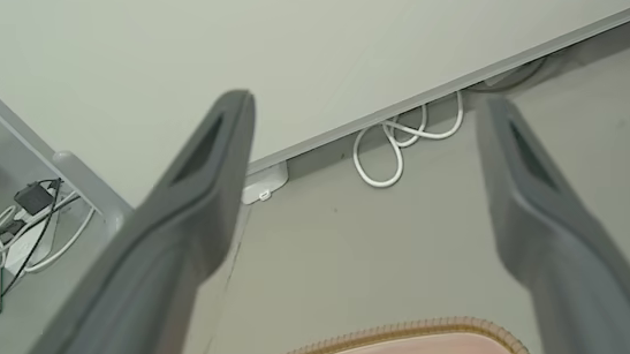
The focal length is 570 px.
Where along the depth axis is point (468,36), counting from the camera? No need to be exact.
30 inches
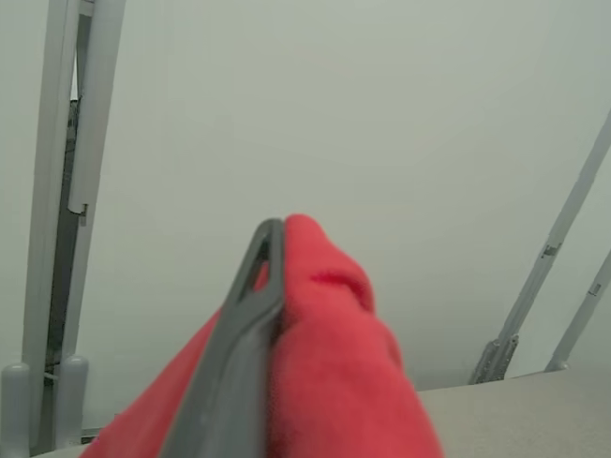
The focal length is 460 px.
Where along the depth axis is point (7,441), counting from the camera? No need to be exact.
28 inches
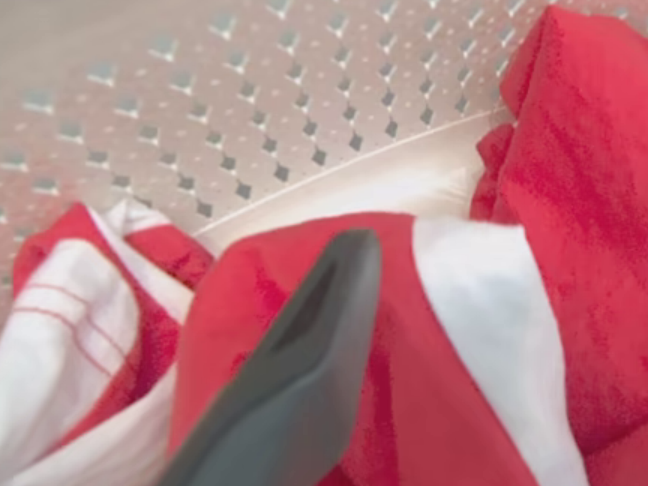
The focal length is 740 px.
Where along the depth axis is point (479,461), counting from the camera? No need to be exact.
6 inches
